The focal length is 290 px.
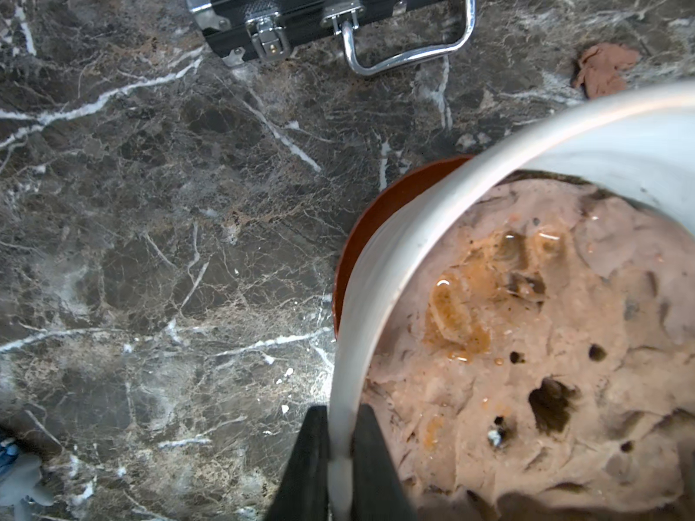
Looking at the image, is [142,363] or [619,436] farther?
[142,363]

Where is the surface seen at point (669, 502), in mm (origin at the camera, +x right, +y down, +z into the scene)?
(121, 85, 115)

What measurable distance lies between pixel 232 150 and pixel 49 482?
12.68 inches

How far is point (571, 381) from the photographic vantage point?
0.115 m

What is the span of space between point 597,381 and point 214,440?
276mm

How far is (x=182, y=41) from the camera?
236mm

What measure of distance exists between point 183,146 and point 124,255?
0.101 meters

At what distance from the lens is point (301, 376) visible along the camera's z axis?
0.834 ft

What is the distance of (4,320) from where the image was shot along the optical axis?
25.0cm

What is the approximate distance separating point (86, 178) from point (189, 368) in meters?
0.177

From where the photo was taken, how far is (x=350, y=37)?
0.708 feet

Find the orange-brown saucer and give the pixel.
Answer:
[364, 225]

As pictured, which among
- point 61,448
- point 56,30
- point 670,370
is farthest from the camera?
point 61,448

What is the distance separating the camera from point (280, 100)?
24.0 centimetres

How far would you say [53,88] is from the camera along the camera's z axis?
238 millimetres

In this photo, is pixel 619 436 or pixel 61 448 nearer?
pixel 619 436

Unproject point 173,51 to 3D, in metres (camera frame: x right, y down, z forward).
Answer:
(-0.146, -0.164, 0.237)

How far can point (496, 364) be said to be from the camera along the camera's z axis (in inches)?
4.56
